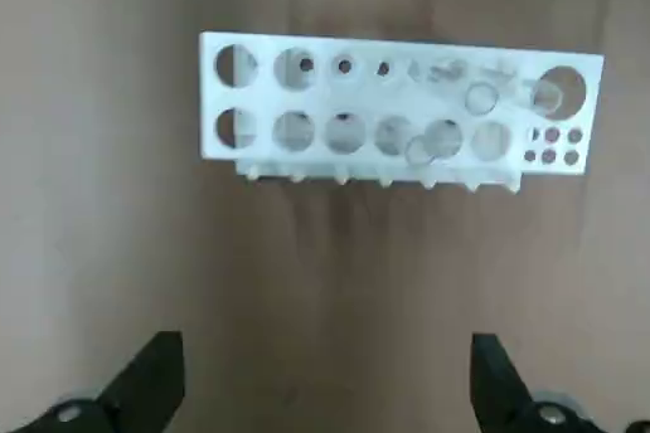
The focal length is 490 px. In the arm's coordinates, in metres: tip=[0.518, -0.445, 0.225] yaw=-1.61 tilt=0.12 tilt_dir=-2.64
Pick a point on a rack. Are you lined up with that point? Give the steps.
Rack: at (328, 112)
Spot straight below the gripper: (332, 179)
Gap right in the picture ≈ -0.001 m
Gap up in the picture ≈ 0.060 m
Picture right, in the arm's axes = (cos(yaw), sin(yaw)) = (cos(-1.61), sin(-1.61)) = (-0.039, -0.999)
Picture up, in the arm's axes = (-sin(yaw), cos(yaw)) = (0.999, -0.039)
Move = gap right × picture right + gap up × picture up = -0.001 × (-0.039, -0.999) + 0.060 × (0.999, -0.039) = (0.060, -0.001) m
Goal = tip + move = (0.518, -0.445) + (0.060, -0.001) = (0.578, -0.446) m
Distance to move = √(0.060² + (-0.001)²) = 0.060 m
Lined up (within 0.02 m)? 0.060 ≥ 0.02, so no
